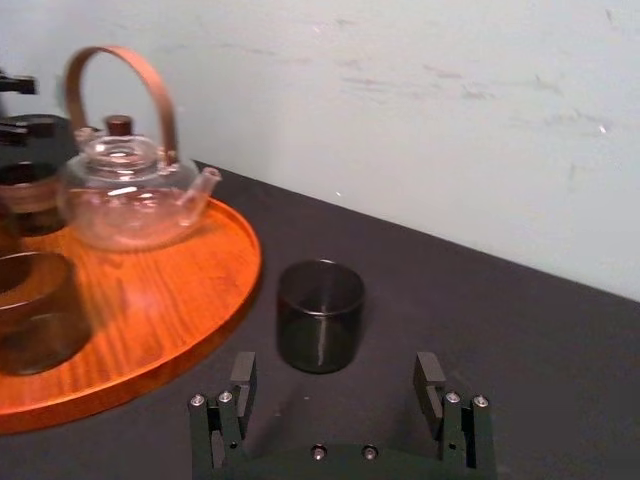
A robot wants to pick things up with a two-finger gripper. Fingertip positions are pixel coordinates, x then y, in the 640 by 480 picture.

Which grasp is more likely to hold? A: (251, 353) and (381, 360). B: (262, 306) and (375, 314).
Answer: B

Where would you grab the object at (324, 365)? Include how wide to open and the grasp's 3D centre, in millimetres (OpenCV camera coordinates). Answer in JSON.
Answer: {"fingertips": [[262, 311], [374, 321]], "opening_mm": 85, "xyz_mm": [-3, 53, 298]}

